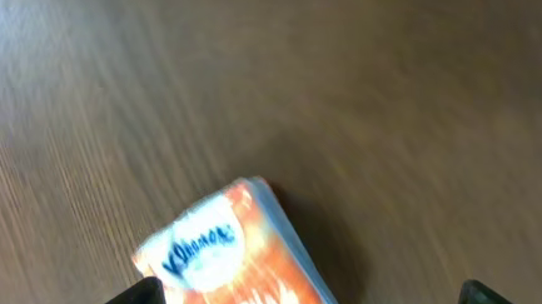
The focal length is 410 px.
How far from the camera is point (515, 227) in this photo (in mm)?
153

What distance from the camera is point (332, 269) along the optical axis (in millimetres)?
164

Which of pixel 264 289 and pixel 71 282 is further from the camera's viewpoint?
pixel 71 282

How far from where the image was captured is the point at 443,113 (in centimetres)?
15.8

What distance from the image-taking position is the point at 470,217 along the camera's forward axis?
0.511ft

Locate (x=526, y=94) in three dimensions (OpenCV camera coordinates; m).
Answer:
(0.102, -0.023, 0.153)

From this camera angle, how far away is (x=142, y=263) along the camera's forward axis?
0.497 feet

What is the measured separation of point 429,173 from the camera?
0.520 ft

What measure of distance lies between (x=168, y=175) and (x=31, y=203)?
0.062m

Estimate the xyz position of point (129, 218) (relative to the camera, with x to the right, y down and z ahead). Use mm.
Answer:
(-59, 28, 178)

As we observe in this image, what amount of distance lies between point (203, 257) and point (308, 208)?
47 mm

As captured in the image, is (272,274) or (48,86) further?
(48,86)

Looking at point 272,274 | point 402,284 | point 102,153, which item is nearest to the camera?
point 272,274

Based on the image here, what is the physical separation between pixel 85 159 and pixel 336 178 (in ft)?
0.353

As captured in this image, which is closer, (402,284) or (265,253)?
(265,253)

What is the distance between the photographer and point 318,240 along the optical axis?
0.166 m

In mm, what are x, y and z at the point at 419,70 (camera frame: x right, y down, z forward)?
(61, -33, 160)

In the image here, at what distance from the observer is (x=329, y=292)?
0.157m

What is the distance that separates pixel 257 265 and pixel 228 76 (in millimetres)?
79

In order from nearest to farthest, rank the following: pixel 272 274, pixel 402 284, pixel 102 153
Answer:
pixel 272 274, pixel 402 284, pixel 102 153

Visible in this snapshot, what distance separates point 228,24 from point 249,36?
0.011 meters

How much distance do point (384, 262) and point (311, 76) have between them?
0.081 m

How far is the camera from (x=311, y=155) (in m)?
0.167
